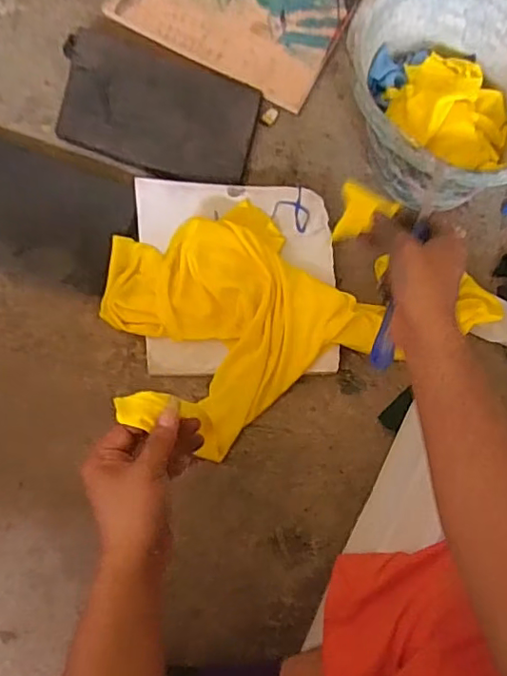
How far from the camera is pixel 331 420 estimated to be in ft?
2.181

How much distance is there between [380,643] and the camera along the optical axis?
467mm

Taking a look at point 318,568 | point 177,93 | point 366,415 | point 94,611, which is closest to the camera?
point 94,611

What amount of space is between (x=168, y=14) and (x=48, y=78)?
164 millimetres

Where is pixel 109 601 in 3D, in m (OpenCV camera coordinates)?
(-0.103, 0.202, 0.390)

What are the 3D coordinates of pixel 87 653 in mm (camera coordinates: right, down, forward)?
(-115, 229, 367)

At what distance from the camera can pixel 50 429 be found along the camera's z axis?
0.669 metres

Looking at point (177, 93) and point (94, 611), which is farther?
point (177, 93)

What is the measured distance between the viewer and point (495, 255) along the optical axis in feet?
2.337

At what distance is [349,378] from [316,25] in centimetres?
45.2

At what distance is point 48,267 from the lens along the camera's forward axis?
72.3cm

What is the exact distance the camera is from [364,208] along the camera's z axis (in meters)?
0.508

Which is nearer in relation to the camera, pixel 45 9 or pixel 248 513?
pixel 248 513

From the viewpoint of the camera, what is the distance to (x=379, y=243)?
513mm

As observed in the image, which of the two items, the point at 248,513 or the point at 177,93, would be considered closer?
the point at 248,513

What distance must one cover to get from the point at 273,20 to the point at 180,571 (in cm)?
69.1

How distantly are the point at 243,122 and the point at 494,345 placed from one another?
1.396ft

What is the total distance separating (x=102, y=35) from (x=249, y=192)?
24.3 cm

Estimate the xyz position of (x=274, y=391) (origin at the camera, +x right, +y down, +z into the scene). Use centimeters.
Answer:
(3.5, 7.7, 66.4)

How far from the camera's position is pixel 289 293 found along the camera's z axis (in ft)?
2.209

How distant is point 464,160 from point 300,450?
0.397 m

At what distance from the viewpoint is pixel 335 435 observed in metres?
0.660

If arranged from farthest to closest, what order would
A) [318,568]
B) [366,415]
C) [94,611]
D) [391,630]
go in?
[366,415] → [318,568] → [391,630] → [94,611]
